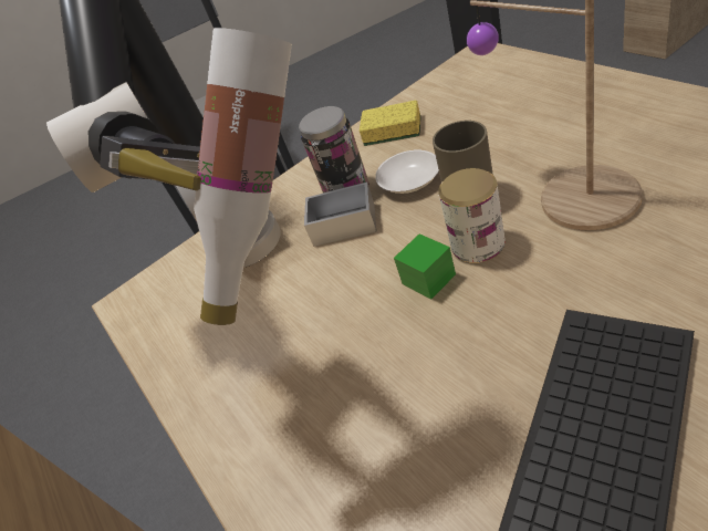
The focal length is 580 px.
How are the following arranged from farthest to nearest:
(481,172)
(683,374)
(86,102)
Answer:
1. (481,172)
2. (86,102)
3. (683,374)

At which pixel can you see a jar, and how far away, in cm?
(332, 148), 88.5 cm

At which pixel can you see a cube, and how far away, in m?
[425, 266], 0.741 m

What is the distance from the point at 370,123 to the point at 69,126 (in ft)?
1.819

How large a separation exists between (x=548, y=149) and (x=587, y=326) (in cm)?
36.6

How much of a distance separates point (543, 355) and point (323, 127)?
1.495 ft

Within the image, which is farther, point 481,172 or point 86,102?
point 481,172

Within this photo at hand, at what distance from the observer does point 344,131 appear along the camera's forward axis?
88.4 centimetres

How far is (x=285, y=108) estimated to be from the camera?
2855mm

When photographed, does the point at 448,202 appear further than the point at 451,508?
Yes

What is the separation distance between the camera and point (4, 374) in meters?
2.041

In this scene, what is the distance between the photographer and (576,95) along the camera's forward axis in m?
0.998

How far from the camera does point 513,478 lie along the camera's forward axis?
0.578 meters

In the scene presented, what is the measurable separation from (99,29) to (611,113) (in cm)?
76.1

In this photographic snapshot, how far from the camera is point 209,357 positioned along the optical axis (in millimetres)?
808

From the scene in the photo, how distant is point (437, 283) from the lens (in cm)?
76.6

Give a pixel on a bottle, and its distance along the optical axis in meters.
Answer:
[237,158], 0.436 meters

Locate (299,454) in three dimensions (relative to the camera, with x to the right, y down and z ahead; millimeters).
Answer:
(-63, 216, 663)

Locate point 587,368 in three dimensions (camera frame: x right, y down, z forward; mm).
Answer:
(248, 110, 620)

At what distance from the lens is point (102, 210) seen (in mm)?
2664

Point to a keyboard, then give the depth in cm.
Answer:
(603,429), 57.0 cm
